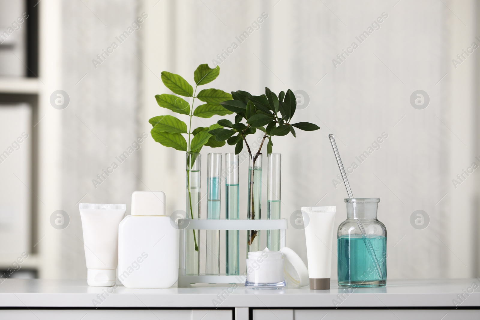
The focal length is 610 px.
Query: Kindly provide the distance between the glass test tube with blue liquid @ (213, 212) and the white plastic bottle @ (148, 243). (in centimetres) Tell me briefly.
Result: Around 9.5 cm.
Query: How far does the white cosmetic tube @ (319, 244) sit from the glass stirring rod @ (351, 196) in centimetres? Tell me briefly.
Result: Around 9.3 cm, point to point.
Query: the depth at the glass test tube with blue liquid @ (213, 212) in centimetres? Answer in a sentence.
Result: I'd estimate 76.9 cm.
Query: Now find how far the jar lid @ (294, 268) is from point (30, 48). (in centimetres) Answer in a sentence.
Result: I'd say 51.0 cm.
Query: What's the camera depth reading for the white cosmetic tube @ (319, 244) in centimetres? Tell me briefly.
Result: 72.0 cm or so.
Query: Roughly how far is point (13, 256) from point (115, 248) in the actual scene in centimetres? Tell me briefly.
Result: Looks like 21.9 cm.
